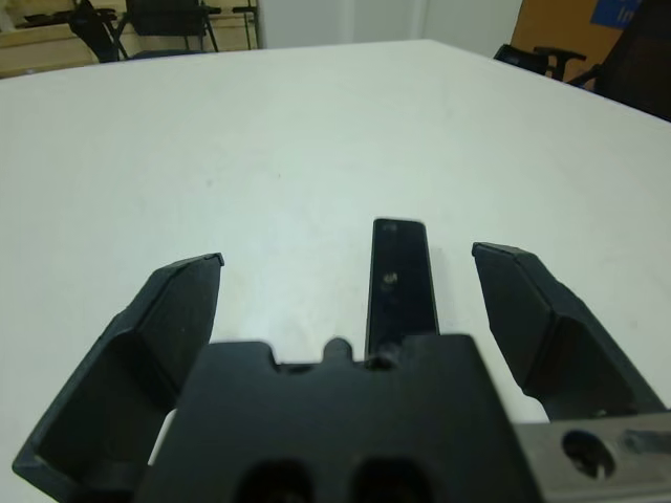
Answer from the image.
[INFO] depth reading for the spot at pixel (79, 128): 11 inches
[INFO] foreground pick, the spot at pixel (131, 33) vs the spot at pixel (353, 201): the spot at pixel (353, 201)
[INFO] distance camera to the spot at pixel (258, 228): 7 inches
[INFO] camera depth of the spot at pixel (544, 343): 3 inches
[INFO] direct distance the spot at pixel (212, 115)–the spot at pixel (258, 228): 8 inches
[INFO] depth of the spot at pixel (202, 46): 76 inches
